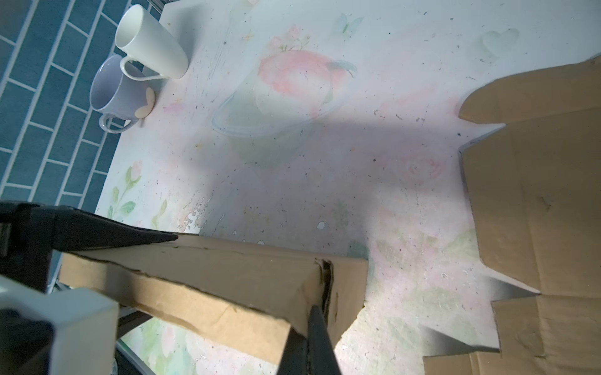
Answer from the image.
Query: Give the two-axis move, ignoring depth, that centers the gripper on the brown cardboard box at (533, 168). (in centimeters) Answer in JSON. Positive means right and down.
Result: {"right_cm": 23.1, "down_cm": -1.6}
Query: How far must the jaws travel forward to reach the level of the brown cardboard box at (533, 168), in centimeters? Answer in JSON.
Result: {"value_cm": 13.8}
